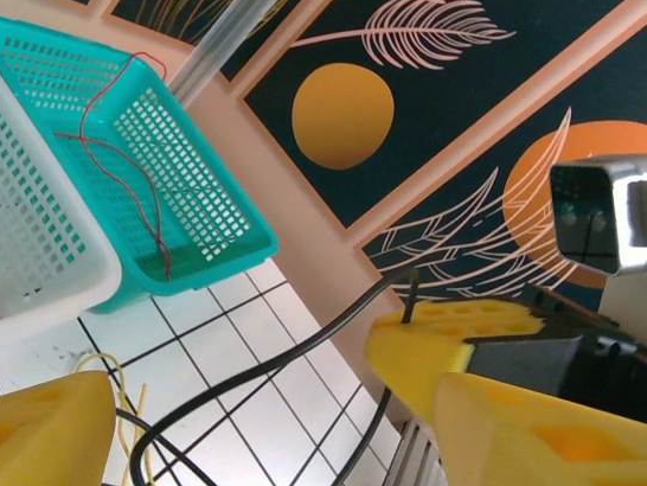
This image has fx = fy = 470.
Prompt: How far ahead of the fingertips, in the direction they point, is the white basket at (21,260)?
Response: About 10.9 inches.

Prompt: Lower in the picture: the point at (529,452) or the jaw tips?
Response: The point at (529,452).

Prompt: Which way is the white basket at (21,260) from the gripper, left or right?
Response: Left.

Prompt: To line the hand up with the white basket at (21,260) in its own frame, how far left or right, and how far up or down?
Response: Left: 8.4 inches, then down: 5.3 inches.

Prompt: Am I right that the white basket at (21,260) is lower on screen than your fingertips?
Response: No.

